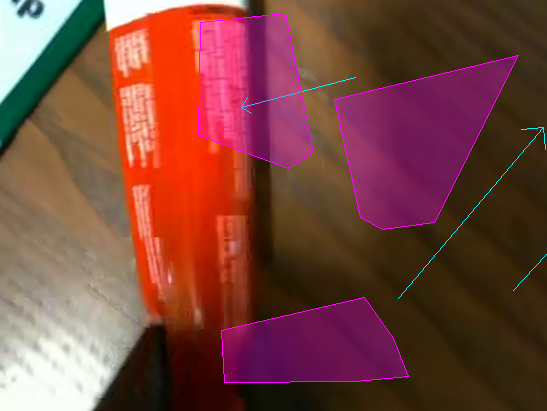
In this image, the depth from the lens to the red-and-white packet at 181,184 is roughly 8.0cm.
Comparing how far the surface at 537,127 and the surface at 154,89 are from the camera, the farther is the surface at 537,127.
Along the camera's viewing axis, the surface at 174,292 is 8.0cm out.
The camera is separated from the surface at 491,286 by 10.6cm.
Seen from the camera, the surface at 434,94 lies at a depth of 10.7cm.
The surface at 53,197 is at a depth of 9.7cm.
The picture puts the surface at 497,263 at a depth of 10.6cm.
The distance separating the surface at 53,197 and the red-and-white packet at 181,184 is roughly 3.6cm.
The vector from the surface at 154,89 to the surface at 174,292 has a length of 3.6cm.
